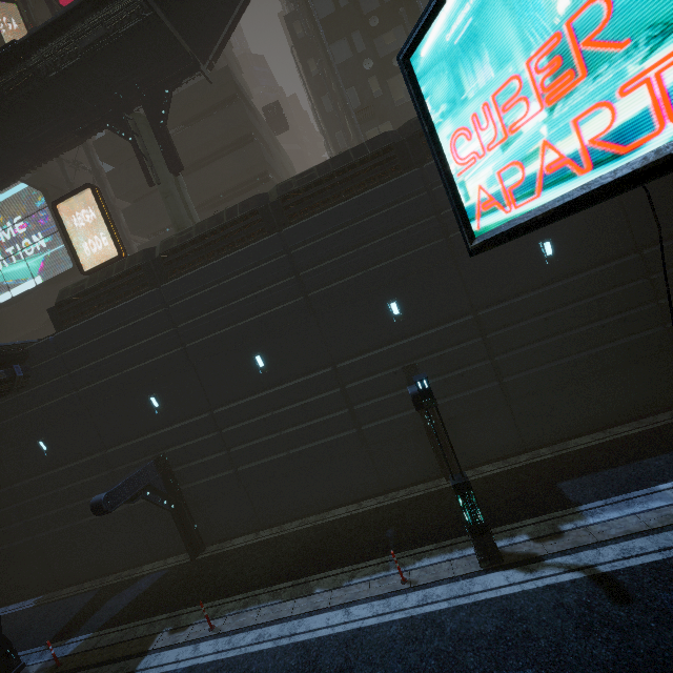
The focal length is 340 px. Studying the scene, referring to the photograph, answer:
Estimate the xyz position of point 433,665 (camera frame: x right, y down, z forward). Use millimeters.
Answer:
(2113, 7137, 7309)

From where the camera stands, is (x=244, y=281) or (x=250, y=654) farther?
(x=244, y=281)

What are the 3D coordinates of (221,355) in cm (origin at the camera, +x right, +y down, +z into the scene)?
(-510, 86, 1490)

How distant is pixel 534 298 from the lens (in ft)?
41.5

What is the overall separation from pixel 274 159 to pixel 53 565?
30.4 metres

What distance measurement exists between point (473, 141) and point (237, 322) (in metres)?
13.5

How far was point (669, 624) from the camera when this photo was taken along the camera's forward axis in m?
6.43

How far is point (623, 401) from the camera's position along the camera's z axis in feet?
42.1

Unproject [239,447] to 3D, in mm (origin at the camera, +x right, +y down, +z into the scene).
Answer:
(-4359, 4971, 15078)

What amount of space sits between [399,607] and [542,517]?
492cm

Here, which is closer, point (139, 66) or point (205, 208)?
point (139, 66)

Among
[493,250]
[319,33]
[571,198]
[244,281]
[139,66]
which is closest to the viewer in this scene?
[571,198]

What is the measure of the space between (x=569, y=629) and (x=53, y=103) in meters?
28.2

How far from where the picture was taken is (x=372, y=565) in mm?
10773

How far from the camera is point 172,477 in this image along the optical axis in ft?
50.5

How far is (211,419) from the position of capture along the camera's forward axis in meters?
15.1

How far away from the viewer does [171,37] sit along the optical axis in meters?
16.2

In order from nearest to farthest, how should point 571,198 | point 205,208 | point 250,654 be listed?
point 571,198, point 250,654, point 205,208

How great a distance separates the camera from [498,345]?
13023 millimetres

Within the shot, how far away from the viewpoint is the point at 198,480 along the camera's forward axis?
1573 cm

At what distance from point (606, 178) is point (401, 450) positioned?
13899 millimetres

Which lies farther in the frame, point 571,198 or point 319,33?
point 319,33

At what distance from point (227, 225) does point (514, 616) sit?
619 inches
